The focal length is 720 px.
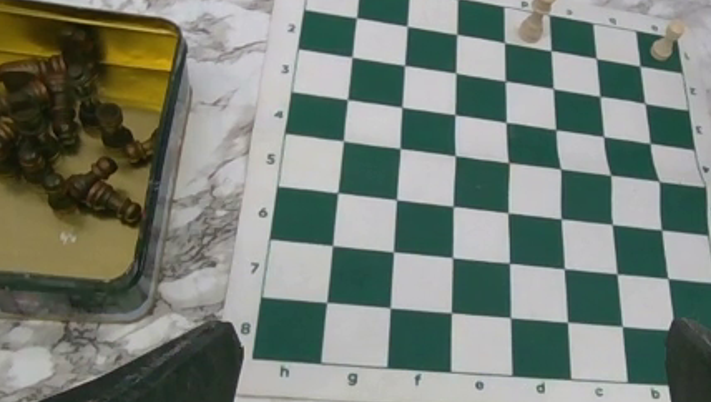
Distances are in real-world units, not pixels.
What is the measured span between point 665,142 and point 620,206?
0.245 feet

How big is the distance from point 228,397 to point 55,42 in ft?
1.248

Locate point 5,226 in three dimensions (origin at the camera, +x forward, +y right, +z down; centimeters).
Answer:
(43.1, -18.8, 1.5)

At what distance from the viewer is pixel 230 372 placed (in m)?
0.149

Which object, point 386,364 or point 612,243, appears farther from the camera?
point 612,243

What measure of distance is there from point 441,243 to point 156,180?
0.551 feet

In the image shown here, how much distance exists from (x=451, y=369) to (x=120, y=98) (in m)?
0.264

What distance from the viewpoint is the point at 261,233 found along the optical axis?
17.55 inches

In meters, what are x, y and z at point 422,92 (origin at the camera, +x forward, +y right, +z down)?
(0.510, 0.049, -0.076)

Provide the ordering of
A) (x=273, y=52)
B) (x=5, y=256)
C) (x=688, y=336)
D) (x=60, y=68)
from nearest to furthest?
(x=688, y=336) → (x=5, y=256) → (x=60, y=68) → (x=273, y=52)

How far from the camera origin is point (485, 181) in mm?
478

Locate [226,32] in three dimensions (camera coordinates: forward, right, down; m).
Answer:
(0.520, -0.084, -0.114)

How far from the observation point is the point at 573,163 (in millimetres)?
493

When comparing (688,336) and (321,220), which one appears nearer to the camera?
(688,336)

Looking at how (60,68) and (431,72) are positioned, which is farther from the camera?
(431,72)

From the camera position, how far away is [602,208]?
0.476 m

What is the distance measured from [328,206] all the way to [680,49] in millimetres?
325

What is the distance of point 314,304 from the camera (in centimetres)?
42.6

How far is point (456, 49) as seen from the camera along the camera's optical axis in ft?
1.750

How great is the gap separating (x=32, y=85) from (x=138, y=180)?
0.079 metres

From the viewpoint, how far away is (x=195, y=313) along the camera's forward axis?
0.418 m

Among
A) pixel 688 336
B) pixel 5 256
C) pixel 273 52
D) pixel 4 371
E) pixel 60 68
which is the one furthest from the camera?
pixel 273 52

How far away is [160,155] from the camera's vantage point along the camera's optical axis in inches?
16.20
